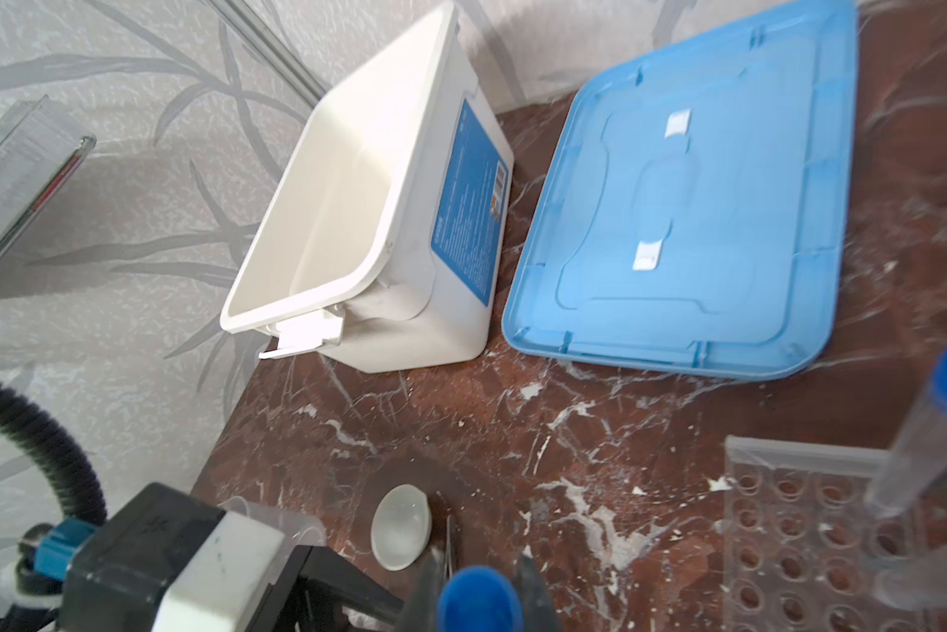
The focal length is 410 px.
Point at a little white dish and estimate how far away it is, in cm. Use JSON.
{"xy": [400, 524], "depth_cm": 37.0}
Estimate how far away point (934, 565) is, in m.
0.193
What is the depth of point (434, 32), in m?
0.413
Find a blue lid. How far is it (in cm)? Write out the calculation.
Pixel: (678, 270)
Edge pixels: (553, 160), (847, 193)
Apparent span = sqrt((847 - 553)^2 + (193 - 160)^2) = 296 px
Actual span: about 26.1 cm
Distance = focal length * actual span / apparent span = 410 * 26.1 / 296 = 36.2 cm
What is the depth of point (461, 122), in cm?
40.9
